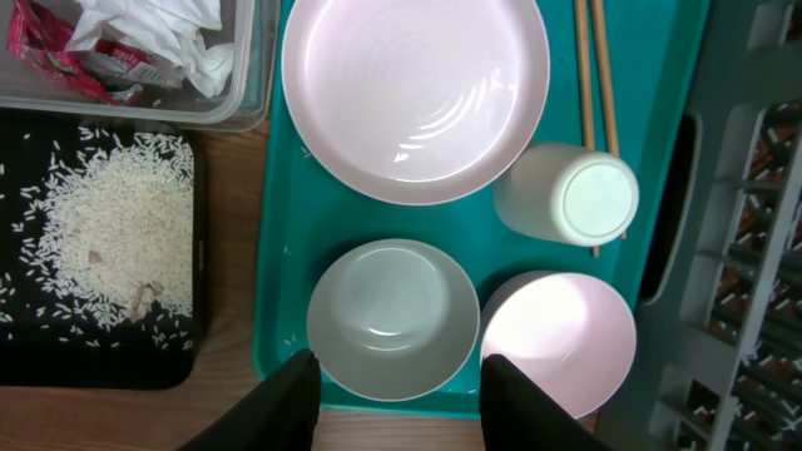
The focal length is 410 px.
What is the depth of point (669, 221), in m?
0.31
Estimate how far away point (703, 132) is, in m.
0.29
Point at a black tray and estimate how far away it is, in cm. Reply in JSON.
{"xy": [43, 361], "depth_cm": 30.7}
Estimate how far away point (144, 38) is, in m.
0.23
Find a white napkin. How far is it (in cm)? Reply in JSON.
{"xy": [154, 25], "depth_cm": 23.5}
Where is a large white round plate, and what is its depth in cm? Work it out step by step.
Location: (416, 74)
Endpoints: (287, 102), (544, 102)
Span in pixels = 544 − 287 = 257 px
True span ≈ 18.2 cm
Distance from the camera = focal length × true span / span in pixels = 410 × 18.2 / 257 = 29.0 cm
